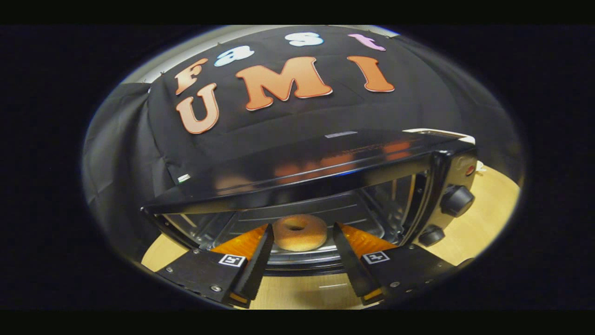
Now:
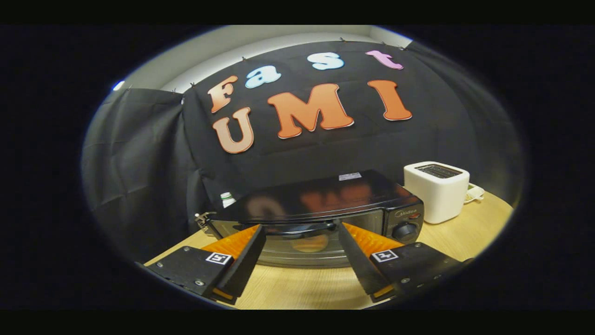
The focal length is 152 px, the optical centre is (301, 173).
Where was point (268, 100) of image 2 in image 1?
[237, 74]
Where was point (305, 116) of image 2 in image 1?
[277, 86]
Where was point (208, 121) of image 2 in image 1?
[172, 104]
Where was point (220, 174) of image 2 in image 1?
[186, 159]
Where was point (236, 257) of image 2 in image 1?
on the gripper
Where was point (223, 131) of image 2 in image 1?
[187, 112]
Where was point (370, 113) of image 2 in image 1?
[350, 83]
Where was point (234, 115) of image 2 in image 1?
[199, 93]
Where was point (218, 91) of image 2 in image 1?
[186, 74]
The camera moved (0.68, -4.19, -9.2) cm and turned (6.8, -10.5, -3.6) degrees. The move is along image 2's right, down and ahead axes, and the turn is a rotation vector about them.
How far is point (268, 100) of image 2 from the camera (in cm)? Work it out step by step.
In image 1: (237, 74)
Lens distortion: too large to triangulate
Depth ≈ 69.2 cm
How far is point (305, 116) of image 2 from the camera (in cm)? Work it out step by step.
In image 1: (277, 86)
Lens distortion: too large to triangulate
Depth ≈ 67.7 cm
